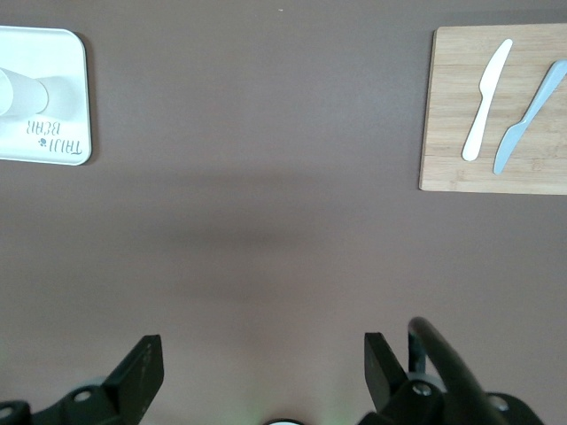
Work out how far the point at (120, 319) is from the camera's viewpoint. 67.3 cm
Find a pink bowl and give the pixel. pink bowl not visible
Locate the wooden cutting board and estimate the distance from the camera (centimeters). (443, 115), 51.2 cm
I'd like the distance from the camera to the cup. 52.5 cm
